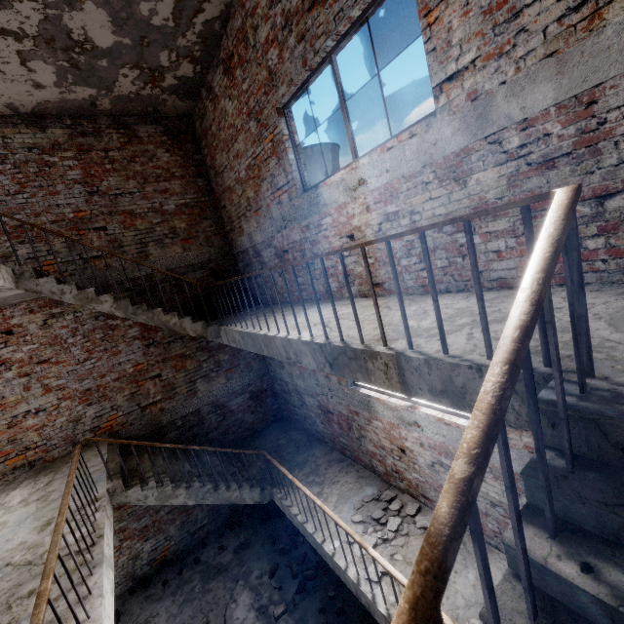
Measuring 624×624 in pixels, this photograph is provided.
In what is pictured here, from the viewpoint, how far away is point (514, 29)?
2.36 meters

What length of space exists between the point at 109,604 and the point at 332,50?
6.62 metres

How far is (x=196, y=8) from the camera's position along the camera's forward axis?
4820mm

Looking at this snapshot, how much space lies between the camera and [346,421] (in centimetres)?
625

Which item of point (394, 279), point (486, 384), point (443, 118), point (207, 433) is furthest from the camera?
point (207, 433)

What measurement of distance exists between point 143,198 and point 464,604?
29.6 ft

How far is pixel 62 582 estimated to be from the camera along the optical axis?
3.30m

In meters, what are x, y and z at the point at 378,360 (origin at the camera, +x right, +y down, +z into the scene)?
(0.50, 0.36, 2.34)

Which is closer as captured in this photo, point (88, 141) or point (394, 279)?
point (394, 279)

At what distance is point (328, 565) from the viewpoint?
6383 millimetres

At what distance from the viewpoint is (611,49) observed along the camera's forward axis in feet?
6.58

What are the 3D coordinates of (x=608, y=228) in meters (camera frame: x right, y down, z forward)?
(2.17, -0.61, 2.28)

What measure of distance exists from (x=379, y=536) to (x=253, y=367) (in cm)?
515

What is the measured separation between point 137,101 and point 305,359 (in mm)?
7045

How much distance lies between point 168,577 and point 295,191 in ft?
28.9

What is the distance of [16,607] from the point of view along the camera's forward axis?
3146 millimetres

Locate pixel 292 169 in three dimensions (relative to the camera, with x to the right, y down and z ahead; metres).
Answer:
(-0.31, -2.35, 5.13)

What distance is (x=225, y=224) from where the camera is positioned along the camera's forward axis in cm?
813

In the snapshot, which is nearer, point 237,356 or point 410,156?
point 410,156

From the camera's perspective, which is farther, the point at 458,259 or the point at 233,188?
the point at 233,188

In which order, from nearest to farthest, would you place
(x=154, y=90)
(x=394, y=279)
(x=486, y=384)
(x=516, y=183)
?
1. (x=486, y=384)
2. (x=394, y=279)
3. (x=516, y=183)
4. (x=154, y=90)

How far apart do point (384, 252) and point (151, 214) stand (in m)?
5.91

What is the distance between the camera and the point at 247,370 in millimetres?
8586
